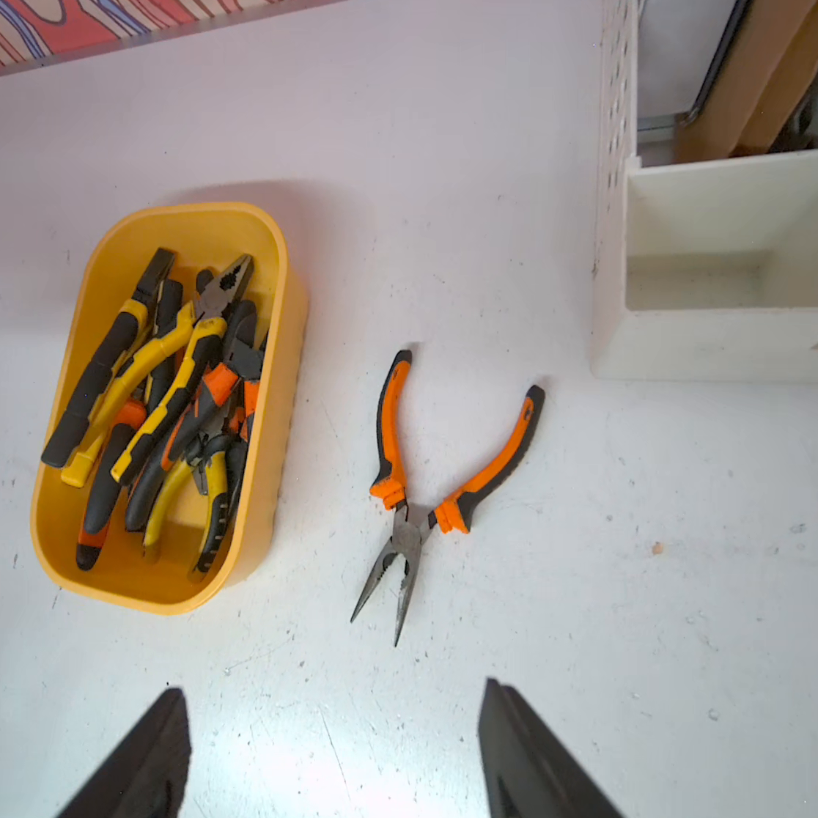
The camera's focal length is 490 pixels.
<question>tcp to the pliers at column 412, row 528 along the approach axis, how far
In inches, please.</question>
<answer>7.2 in</answer>
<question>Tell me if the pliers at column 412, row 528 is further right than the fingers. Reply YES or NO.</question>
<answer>YES</answer>
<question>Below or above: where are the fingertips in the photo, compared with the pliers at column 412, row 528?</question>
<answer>below</answer>
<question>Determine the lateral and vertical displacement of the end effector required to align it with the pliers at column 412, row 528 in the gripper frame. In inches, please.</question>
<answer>right 1.4 in; down 3.7 in</answer>
